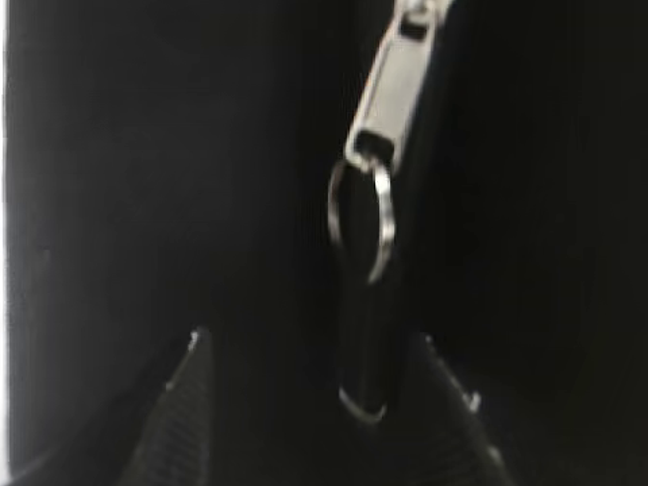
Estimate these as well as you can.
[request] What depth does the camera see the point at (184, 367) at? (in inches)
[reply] Estimated at 4 in.
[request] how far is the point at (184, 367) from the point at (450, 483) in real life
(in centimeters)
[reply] Estimated: 4 cm.
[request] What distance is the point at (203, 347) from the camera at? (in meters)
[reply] Roughly 0.11 m.
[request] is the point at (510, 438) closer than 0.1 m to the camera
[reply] Yes.
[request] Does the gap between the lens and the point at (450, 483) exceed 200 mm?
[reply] No.
